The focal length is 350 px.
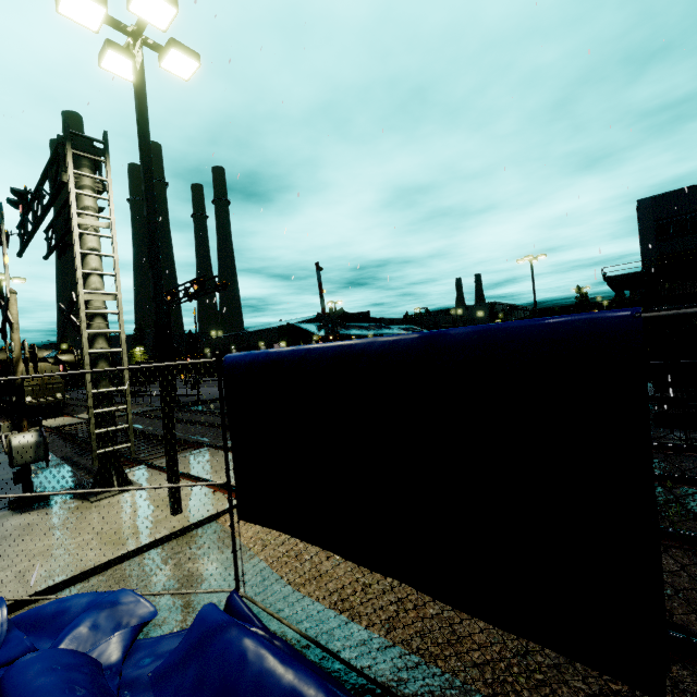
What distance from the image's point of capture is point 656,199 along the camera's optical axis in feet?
108

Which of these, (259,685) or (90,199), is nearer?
(259,685)

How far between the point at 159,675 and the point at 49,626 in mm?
1920

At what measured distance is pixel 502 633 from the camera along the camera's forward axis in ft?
11.5

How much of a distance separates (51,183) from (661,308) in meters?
18.6

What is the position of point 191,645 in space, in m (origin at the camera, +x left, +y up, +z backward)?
(1.60, -3.01, -3.54)

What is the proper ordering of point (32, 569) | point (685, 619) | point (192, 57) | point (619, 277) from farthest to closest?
point (619, 277)
point (192, 57)
point (32, 569)
point (685, 619)

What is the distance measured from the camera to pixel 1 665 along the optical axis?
3.72m

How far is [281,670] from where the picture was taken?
9.83 ft

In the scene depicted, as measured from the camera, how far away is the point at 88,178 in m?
8.68

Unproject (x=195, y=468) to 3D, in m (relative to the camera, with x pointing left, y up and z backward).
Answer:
(4.38, -3.45, -9.98)

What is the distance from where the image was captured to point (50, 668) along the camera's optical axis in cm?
314

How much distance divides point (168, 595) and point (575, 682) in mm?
4801

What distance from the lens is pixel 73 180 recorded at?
8172 millimetres

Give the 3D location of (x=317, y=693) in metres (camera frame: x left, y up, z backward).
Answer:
(0.25, -2.78, -2.81)

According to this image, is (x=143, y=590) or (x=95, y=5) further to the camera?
(x=95, y=5)

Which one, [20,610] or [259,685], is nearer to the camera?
[259,685]

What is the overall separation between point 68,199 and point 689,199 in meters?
45.3

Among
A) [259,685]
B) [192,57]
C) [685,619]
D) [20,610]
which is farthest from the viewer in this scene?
[192,57]

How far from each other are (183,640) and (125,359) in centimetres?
692

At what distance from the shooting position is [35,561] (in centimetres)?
570

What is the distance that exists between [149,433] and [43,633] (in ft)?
41.5

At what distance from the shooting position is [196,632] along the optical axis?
3641 millimetres
